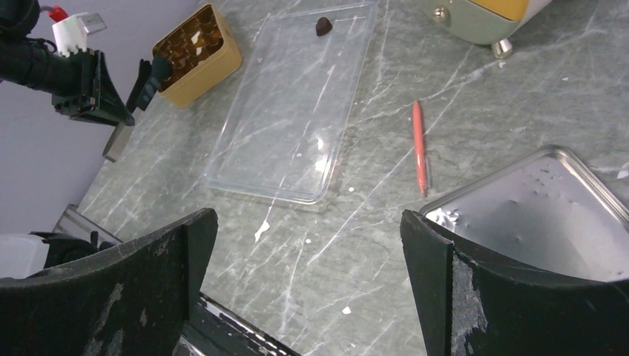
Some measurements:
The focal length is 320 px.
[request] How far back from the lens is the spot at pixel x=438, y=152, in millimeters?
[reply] 425
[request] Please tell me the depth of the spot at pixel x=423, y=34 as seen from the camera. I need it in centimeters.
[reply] 50.9
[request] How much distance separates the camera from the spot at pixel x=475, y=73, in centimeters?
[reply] 44.7
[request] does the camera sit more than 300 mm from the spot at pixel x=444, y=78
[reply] Yep
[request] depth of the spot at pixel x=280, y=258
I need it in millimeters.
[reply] 462
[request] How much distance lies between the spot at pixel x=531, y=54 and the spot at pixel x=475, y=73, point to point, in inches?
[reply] 2.8
